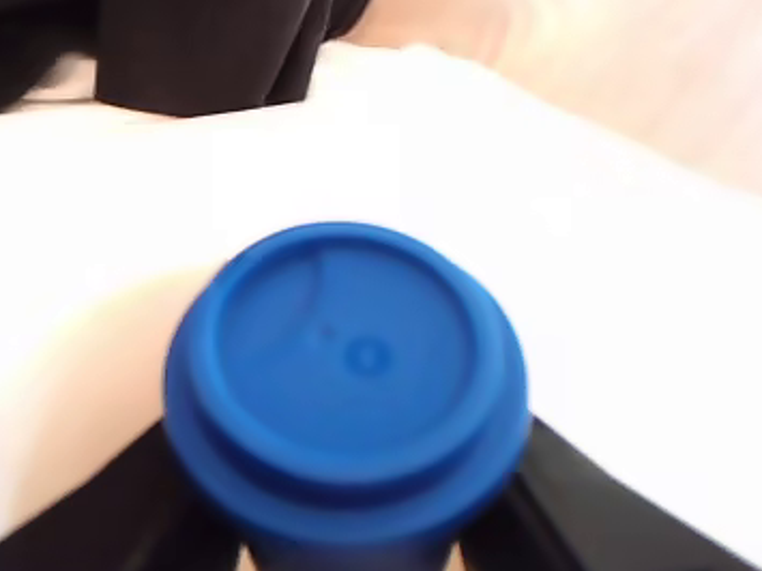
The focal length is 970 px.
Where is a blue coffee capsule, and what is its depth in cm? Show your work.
Position in the image: (346, 404)
Endpoints: (188, 308), (478, 512)
Apparent span = sqrt((478 - 188)^2 + (512 - 308)^2) = 355 px
Real span ≈ 3.0 cm
Depth = focal length * real span / apparent span = 970 * 3.0 / 355 = 8.2 cm
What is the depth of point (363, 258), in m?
0.09
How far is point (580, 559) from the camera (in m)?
0.08
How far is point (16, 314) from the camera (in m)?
0.26
